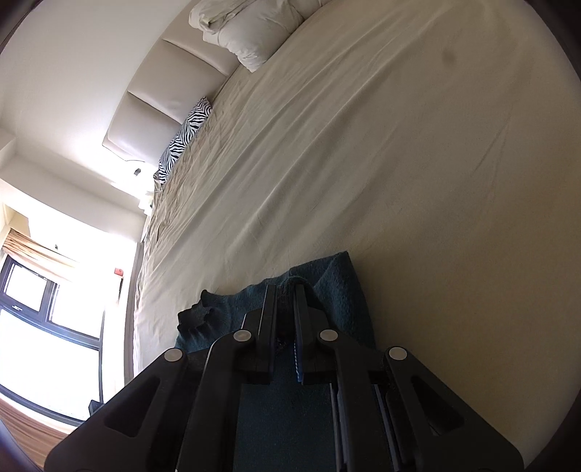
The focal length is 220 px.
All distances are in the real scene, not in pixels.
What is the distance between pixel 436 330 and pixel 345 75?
38.1 cm

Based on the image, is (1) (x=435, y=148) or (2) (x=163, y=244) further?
(2) (x=163, y=244)

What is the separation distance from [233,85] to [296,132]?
97.5 centimetres

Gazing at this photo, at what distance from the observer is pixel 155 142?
4.870ft

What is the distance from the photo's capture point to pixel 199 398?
0.047m

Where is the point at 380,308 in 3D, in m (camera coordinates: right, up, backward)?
(0.078, -0.062, -0.165)

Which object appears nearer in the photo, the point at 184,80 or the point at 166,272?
the point at 166,272

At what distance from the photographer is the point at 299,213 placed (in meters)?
0.276

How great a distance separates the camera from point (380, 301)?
16.7 cm

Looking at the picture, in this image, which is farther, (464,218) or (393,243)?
(393,243)

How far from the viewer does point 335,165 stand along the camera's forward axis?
257 millimetres

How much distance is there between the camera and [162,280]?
2.020 ft

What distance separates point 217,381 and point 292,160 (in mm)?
311

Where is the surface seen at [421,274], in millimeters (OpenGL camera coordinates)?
(106, -33, -151)

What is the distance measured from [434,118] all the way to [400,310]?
0.629 feet

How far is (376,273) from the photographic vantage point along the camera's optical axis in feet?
0.589

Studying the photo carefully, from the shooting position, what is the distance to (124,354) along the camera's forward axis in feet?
3.799

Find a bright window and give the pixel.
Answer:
(44, 327)
